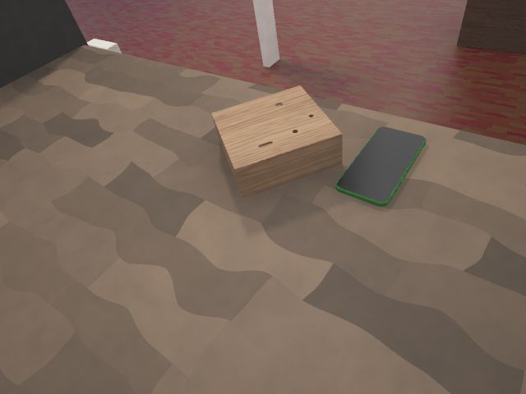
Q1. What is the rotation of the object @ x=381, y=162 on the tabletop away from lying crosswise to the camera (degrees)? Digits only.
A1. 54

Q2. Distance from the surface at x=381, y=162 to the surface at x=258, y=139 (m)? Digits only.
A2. 0.178

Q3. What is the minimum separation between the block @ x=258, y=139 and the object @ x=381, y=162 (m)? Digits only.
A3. 0.013

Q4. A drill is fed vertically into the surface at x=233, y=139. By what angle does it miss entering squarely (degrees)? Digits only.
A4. 0

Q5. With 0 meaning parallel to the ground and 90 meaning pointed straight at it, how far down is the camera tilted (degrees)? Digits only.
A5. 46

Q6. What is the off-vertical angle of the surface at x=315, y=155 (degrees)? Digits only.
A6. 0

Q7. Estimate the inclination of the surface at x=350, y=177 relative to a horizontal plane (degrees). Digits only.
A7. 0

